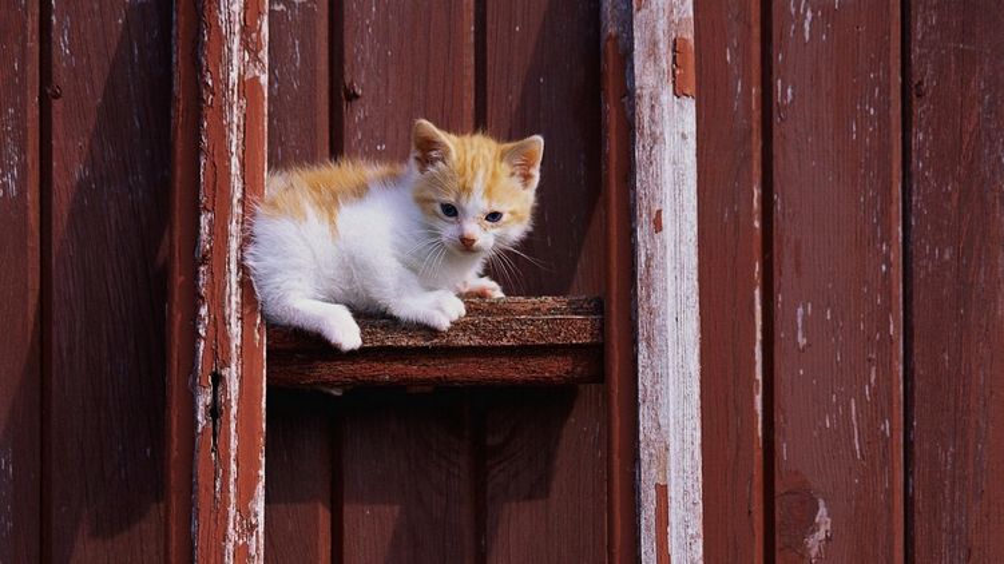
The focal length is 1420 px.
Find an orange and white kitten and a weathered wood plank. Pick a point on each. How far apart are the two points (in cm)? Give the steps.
Orange and white kitten: at (391, 233), depth ~ 109.5 cm
Weathered wood plank: at (456, 350), depth ~ 101.3 cm
Difference in the image plane ~ 10.2 cm
Depth difference = 109.5 - 101.3 = 8.2 cm
Straight-line distance = sqrt(difference in the image plane**2 + depth difference**2) = sqrt(10.2**2 + 8.2**2) = 13.1 cm
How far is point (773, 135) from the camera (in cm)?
114.2
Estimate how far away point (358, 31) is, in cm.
111.7
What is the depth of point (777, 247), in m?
1.142
